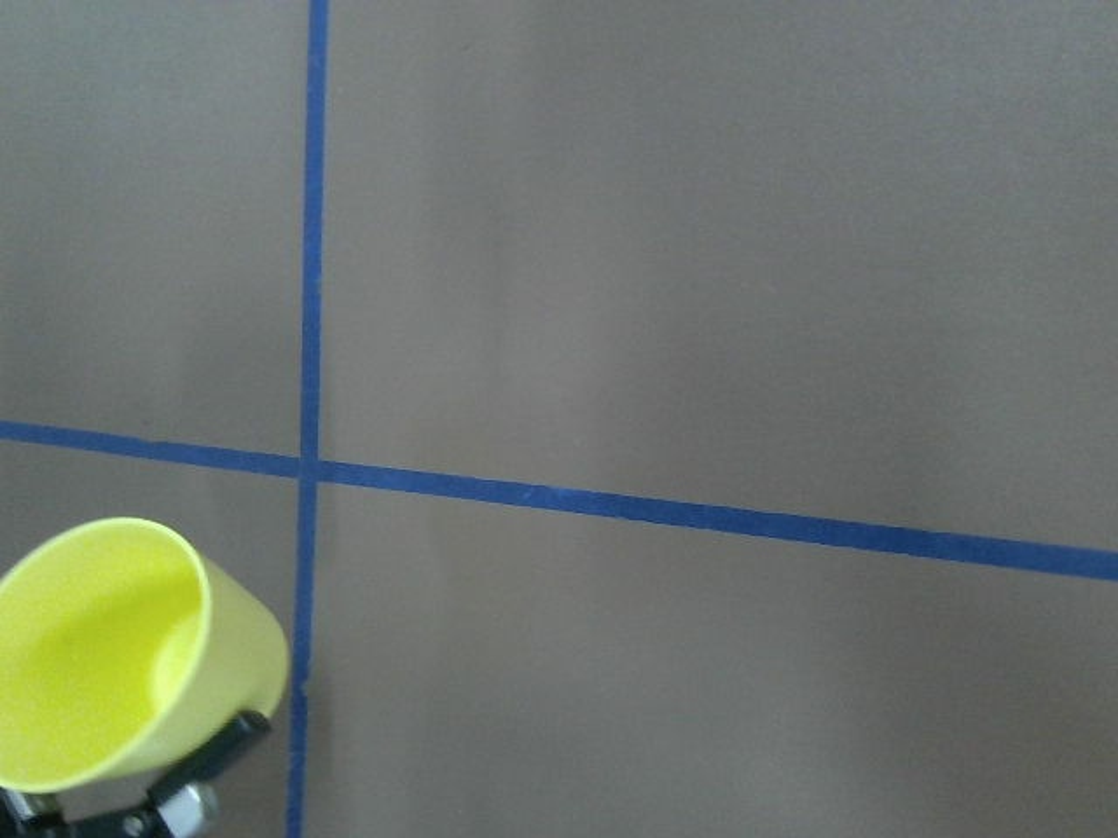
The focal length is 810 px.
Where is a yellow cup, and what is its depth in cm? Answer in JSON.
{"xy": [133, 646], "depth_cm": 29.5}
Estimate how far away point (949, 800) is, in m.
0.29
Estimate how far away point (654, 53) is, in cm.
31.5
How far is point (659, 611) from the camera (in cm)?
32.2
